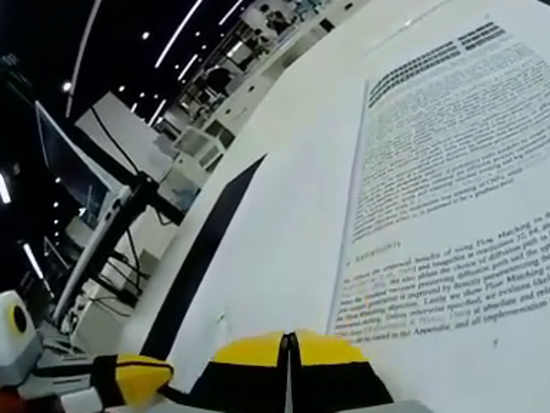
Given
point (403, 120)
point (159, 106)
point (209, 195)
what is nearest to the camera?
point (403, 120)

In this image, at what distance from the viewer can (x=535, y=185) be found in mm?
77

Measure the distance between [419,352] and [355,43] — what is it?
0.54m

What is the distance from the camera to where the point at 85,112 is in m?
4.15

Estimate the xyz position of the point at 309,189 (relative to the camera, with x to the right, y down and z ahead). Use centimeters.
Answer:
(2.6, -1.3, 22.5)

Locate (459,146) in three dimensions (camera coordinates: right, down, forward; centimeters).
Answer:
(8.7, -2.8, 12.2)

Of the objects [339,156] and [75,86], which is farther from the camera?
[75,86]

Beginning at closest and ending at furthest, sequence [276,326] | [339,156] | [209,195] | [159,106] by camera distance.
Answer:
[276,326]
[339,156]
[209,195]
[159,106]

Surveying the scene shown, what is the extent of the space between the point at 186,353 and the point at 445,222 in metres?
0.20

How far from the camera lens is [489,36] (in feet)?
0.50

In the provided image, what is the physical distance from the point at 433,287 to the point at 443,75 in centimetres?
15.5

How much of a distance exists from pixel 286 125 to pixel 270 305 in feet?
1.10

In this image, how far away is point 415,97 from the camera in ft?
0.60

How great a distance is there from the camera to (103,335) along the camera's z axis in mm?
1363

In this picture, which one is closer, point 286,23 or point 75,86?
point 75,86

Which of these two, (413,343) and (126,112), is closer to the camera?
(413,343)

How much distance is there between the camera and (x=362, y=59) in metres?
0.37

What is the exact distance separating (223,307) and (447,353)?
167 millimetres

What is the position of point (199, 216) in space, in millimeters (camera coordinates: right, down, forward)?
(-130, 17, 507)

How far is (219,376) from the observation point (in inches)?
2.99

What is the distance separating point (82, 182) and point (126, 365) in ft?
1.55

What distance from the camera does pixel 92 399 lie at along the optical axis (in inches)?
6.22

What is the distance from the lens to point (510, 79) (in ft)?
0.37
